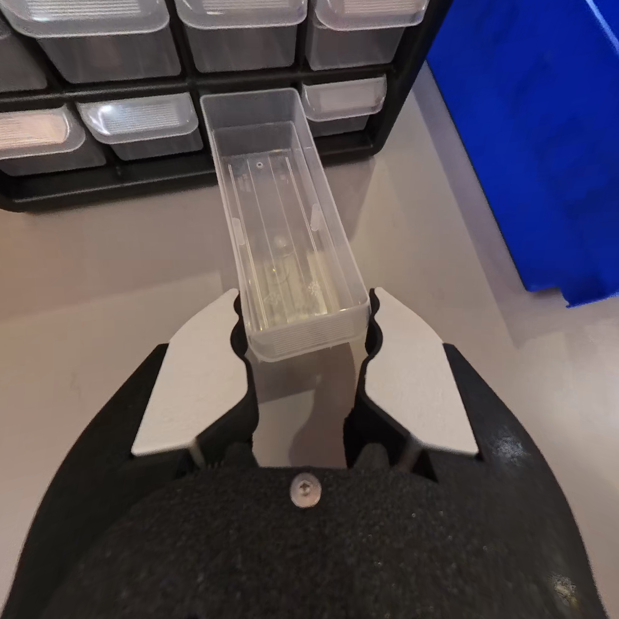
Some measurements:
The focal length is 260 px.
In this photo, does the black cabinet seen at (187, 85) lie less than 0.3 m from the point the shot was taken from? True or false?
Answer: true
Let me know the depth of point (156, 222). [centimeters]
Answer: Approximately 18.4 cm.
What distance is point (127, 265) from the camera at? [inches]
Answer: About 6.8 in.
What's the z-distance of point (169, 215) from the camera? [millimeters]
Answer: Somewhere near 186 mm.
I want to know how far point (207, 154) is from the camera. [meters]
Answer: 0.180 m or so.
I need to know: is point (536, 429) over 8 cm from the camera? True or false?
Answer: true
